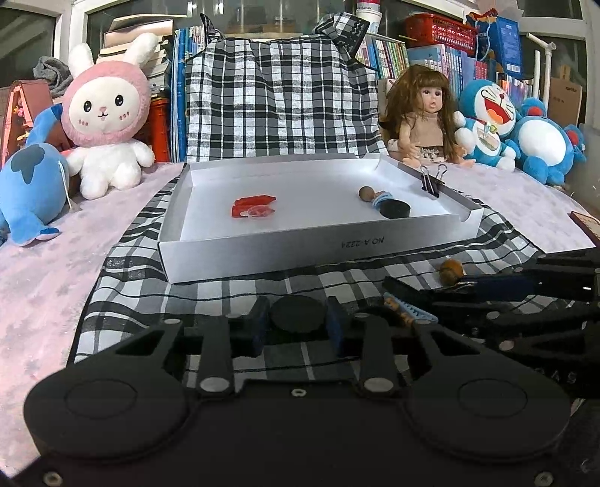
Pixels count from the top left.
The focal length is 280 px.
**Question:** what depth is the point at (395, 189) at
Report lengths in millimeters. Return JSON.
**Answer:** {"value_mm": 359}

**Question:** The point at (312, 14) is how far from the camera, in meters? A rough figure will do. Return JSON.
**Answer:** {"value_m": 0.68}

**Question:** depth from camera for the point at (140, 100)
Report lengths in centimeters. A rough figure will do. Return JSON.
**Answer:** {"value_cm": 36}

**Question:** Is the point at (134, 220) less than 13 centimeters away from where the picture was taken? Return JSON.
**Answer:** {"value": false}

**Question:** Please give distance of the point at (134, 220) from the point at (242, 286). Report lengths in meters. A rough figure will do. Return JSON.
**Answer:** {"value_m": 0.18}

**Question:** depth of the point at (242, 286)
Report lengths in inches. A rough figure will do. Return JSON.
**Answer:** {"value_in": 7}

